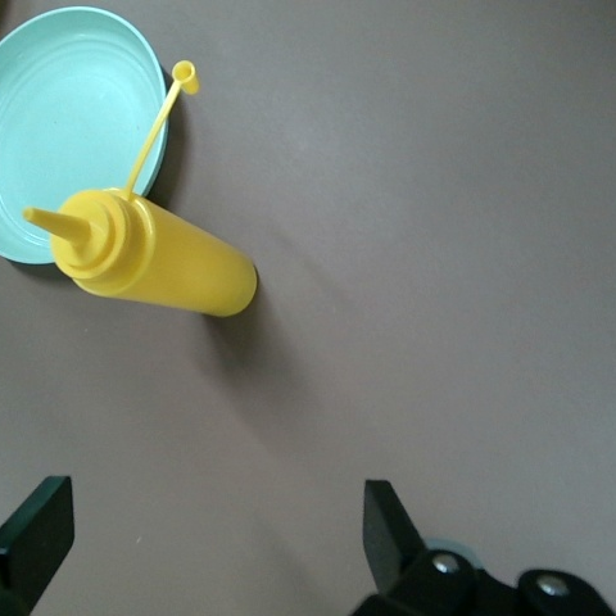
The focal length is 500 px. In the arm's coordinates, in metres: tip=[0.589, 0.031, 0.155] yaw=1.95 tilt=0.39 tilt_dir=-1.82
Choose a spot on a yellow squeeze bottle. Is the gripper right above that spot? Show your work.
Yellow squeeze bottle: at (122, 247)
Spot straight below the gripper: (316, 430)
Error right in the image ≈ -0.047 m
Error up in the image ≈ 0.089 m
Image right, in the arm's axes = (cos(yaw), sin(yaw)) = (cos(1.95), sin(1.95)) = (-0.370, 0.929)
Image up, in the arm's axes = (-sin(yaw), cos(yaw)) = (-0.929, -0.370)
Move = error right × image right + error up × image up = -0.047 × (-0.370, 0.929) + 0.089 × (-0.929, -0.370) = (-0.065, -0.077) m
Goal = tip + move = (0.589, 0.031) + (-0.065, -0.077) = (0.524, -0.046) m
Length of the move = √((-0.065)² + (-0.077)²) = 0.101 m
Lined up (within 0.02 m)? 0.101 ≥ 0.02, so no
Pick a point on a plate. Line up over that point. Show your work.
Plate: at (60, 105)
Spot straight below the gripper: (316, 430)
Error right in the image ≈ -0.199 m
Error up in the image ≈ 0.249 m
Image right, in the arm's axes = (cos(yaw), sin(yaw)) = (cos(1.95), sin(1.95)) = (-0.370, 0.929)
Image up, in the arm's axes = (-sin(yaw), cos(yaw)) = (-0.929, -0.370)
Move = error right × image right + error up × image up = -0.199 × (-0.370, 0.929) + 0.249 × (-0.929, -0.370) = (-0.158, -0.277) m
Goal = tip + move = (0.589, 0.031) + (-0.158, -0.277) = (0.431, -0.246) m
Length of the move = √((-0.158)² + (-0.277)²) = 0.319 m
Already lined up (within 0.02 m)? 0.319 ≥ 0.02, so no
